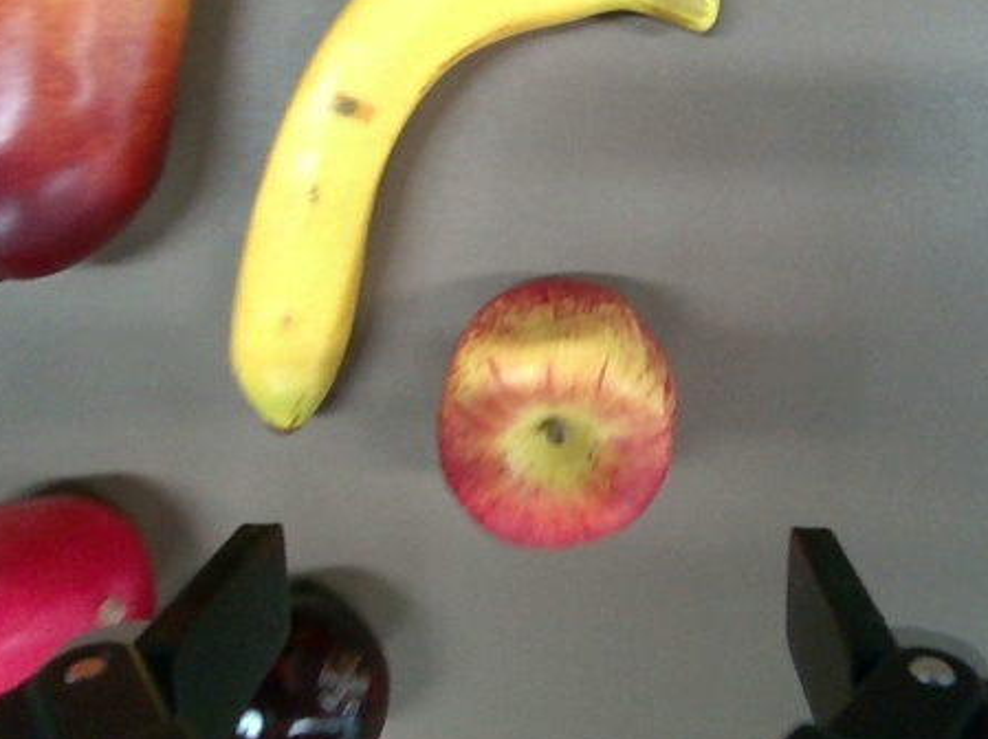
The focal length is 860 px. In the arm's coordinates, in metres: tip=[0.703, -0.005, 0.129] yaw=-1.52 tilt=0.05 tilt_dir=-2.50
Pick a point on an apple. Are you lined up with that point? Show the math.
Apple: pixel (557, 414)
Where the gripper would land: (545, 451)
Offset right in the picture ≈ 0.004 m
Offset up in the picture ≈ 0.010 m
Picture right, in the arm's axes = (cos(yaw), sin(yaw)) = (cos(-1.52), sin(-1.52)) = (0.051, -0.999)
Picture up, in the arm's axes = (-sin(yaw), cos(yaw)) = (0.999, 0.051)
Move = offset right × picture right + offset up × picture up = 0.004 × (0.051, -0.999) + 0.010 × (0.999, 0.051) = (0.010, -0.003) m
Goal = tip + move = (0.703, -0.005) + (0.010, -0.003) = (0.713, -0.008) m
Length of the move = √(0.010² + (-0.003)²) = 0.010 m
Lined up (within 0.02 m)? 0.010 < 0.02, so yes
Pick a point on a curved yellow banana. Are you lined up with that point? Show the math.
Curved yellow banana: pixel (399, 111)
Where the gripper would land: (545, 451)
Offset right in the picture ≈ -0.039 m
Offset up in the picture ≈ 0.092 m
Picture right, in the arm's axes = (cos(yaw), sin(yaw)) = (cos(-1.52), sin(-1.52)) = (0.051, -0.999)
Picture up, in the arm's axes = (-sin(yaw), cos(yaw)) = (0.999, 0.051)
Move = offset right × picture right + offset up × picture up = -0.039 × (0.051, -0.999) + 0.092 × (0.999, 0.051) = (0.090, 0.044) m
Goal = tip + move = (0.703, -0.005) + (0.090, 0.044) = (0.793, 0.039) m
Length of the move = √(0.090² + 0.044²) = 0.100 m
Lined up (within 0.02 m)? 0.100 ≥ 0.02, so no
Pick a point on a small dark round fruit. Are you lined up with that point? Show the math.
Small dark round fruit: pixel (320, 696)
Where the gripper would land: (545, 451)
Offset right in the picture ≈ -0.070 m
Offset up in the picture ≈ -0.082 m
Picture right, in the arm's axes = (cos(yaw), sin(yaw)) = (cos(-1.52), sin(-1.52)) = (0.051, -0.999)
Picture up, in the arm's axes = (-sin(yaw), cos(yaw)) = (0.999, 0.051)
Move = offset right × picture right + offset up × picture up = -0.070 × (0.051, -0.999) + (-0.082) × (0.999, 0.051) = (-0.085, 0.066) m
Goal = tip + move = (0.703, -0.005) + (-0.085, 0.066) = (0.618, 0.061) m
Length of the move = √((-0.085)² + 0.066²) = 0.108 m
Lined up (within 0.02 m)? 0.108 ≥ 0.02, so no
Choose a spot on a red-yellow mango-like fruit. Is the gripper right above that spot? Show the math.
Red-yellow mango-like fruit: pixel (45, 69)
Where the gripper would land: (545, 451)
Offset right in the picture ≈ -0.127 m
Offset up in the picture ≈ 0.104 m
Picture right, in the arm's axes = (cos(yaw), sin(yaw)) = (cos(-1.52), sin(-1.52)) = (0.051, -0.999)
Picture up, in the arm's axes = (-sin(yaw), cos(yaw)) = (0.999, 0.051)
Move = offset right × picture right + offset up × picture up = -0.127 × (0.051, -0.999) + 0.104 × (0.999, 0.051) = (0.097, 0.132) m
Goal = tip + move = (0.703, -0.005) + (0.097, 0.132) = (0.800, 0.127) m
Length of the move = √(0.097² + 0.132²) = 0.164 m
Lined up (within 0.02 m)? 0.164 ≥ 0.02, so no
